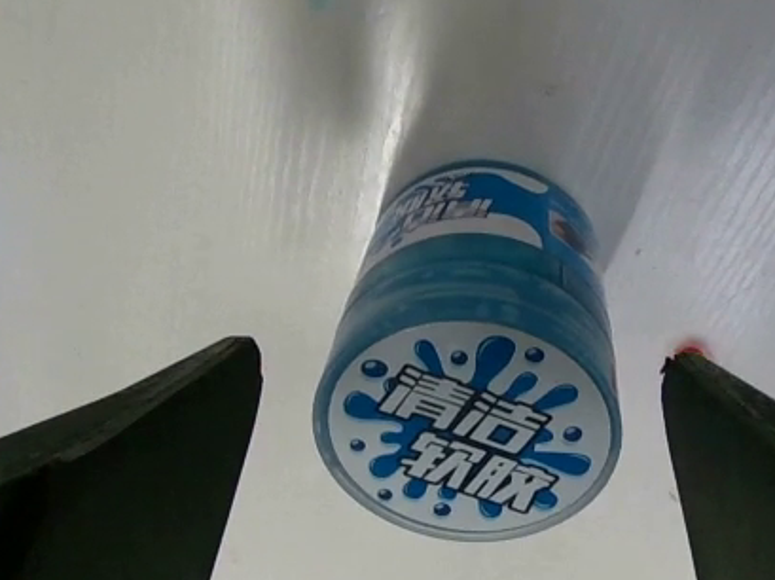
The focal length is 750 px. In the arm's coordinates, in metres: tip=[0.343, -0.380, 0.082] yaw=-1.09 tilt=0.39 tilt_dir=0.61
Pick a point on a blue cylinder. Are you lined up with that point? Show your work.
Blue cylinder: pixel (468, 421)
Going straight down, the gripper lands at: (456, 359)
Gap right in the image ≈ 0.002 m
Gap up in the image ≈ -0.013 m
Image right, in the arm's axes = (cos(yaw), sin(yaw)) = (cos(-1.09), sin(-1.09)) = (0.462, -0.887)
Image up, in the arm's axes = (-sin(yaw), cos(yaw)) = (0.887, 0.462)
Move = gap right × image right + gap up × image up = 0.002 × (0.462, -0.887) + (-0.013) × (0.887, 0.462) = (-0.011, -0.008) m
Goal = tip + move = (0.343, -0.380) + (-0.011, -0.008) = (0.332, -0.388) m
Length of the move = √((-0.011)² + (-0.008)²) = 0.014 m
Lined up (within 0.02 m)? 0.014 < 0.02, so yes
